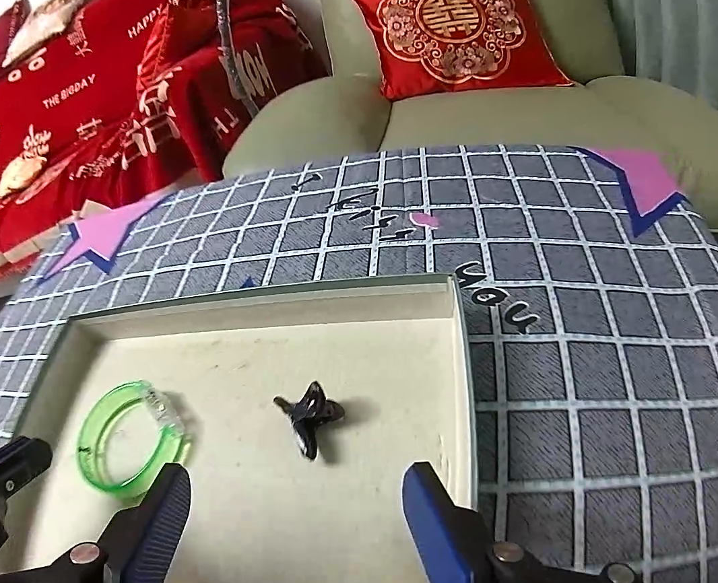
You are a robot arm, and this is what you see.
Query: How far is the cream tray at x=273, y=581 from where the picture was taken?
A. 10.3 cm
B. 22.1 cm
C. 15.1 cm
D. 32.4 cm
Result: C
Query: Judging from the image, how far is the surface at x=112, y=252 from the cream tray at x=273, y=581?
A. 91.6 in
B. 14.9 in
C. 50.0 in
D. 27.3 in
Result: B
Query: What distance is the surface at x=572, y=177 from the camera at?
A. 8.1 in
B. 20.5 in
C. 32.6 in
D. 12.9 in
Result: D
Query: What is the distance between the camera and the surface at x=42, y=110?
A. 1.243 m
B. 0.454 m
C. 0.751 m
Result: A
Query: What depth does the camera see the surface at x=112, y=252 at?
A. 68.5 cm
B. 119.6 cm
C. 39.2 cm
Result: C
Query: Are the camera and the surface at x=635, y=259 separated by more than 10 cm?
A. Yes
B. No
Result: A
